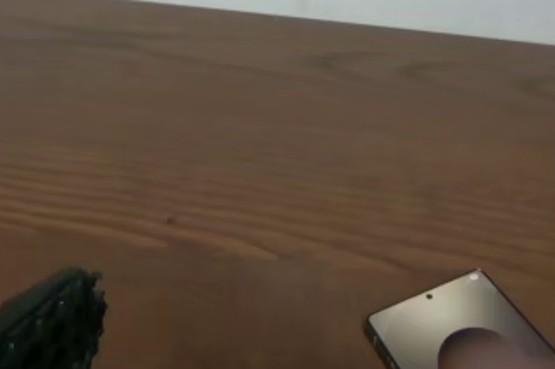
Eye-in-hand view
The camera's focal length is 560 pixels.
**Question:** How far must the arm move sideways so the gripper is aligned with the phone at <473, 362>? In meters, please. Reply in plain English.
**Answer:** Approximately 0.066 m to the right.

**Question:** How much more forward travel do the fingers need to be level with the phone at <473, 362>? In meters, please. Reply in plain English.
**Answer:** I'd say 0.116 m.

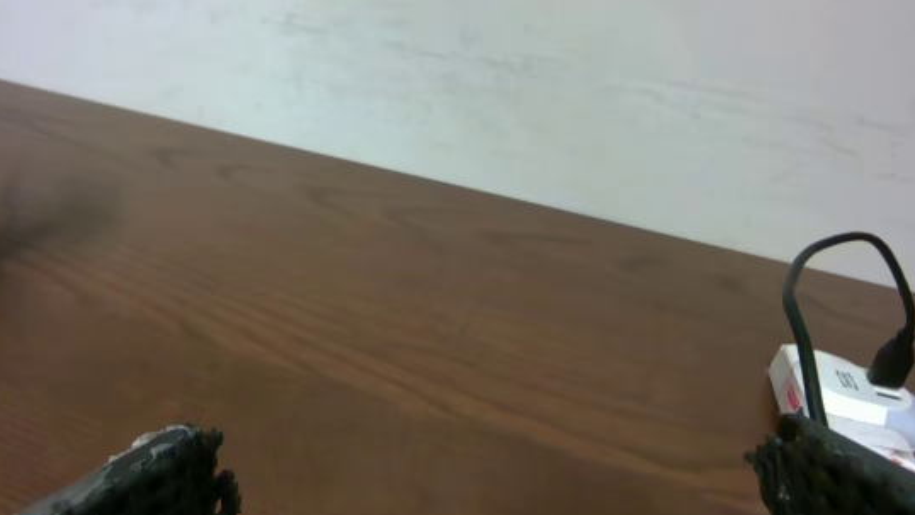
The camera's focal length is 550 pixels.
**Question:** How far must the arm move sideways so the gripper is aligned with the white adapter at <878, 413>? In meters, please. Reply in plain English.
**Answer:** Approximately 0.224 m to the right.

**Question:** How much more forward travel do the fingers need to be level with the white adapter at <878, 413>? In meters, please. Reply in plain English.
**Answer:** I'd say 0.176 m.

